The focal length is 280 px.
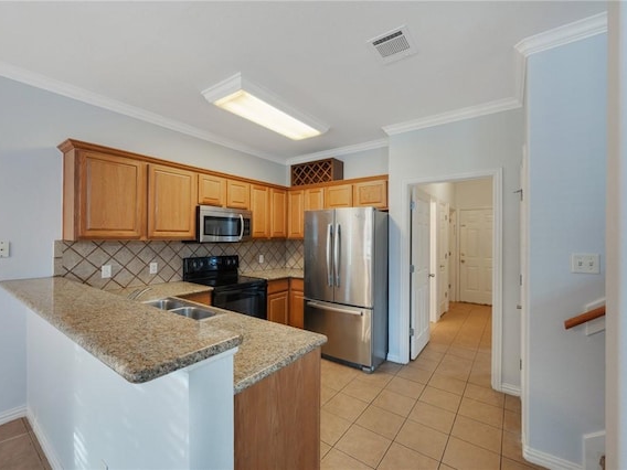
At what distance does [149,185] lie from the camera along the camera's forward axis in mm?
2522

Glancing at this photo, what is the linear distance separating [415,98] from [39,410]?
3.78 meters

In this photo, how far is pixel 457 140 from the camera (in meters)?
2.86

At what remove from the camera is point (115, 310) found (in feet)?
3.70

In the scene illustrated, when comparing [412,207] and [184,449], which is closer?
[184,449]

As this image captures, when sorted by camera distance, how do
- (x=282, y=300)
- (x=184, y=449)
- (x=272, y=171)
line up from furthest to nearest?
(x=272, y=171) → (x=282, y=300) → (x=184, y=449)

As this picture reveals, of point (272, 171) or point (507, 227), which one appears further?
point (272, 171)

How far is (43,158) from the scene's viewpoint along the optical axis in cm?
219

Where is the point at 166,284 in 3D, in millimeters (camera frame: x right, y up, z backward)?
(-1553, -516, -2907)

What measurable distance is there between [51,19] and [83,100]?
0.94 metres

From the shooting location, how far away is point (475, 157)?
2776 mm

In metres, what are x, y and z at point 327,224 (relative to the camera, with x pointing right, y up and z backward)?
(0.15, 0.12, -3.23)

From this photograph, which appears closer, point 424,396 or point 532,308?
point 532,308

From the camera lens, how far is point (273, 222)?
3.90 m

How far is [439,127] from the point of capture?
295 centimetres

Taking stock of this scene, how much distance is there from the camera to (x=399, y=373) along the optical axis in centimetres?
297

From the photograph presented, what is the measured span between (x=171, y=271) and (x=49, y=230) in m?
1.10

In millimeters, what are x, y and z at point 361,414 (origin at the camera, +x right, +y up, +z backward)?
(379, -1432, -2268)

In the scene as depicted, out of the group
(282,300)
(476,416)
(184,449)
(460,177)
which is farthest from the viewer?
(282,300)

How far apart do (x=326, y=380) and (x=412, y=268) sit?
59.8 inches

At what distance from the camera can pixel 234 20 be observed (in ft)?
5.25

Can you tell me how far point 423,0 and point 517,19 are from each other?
2.00 ft

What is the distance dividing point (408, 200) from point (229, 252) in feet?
7.55
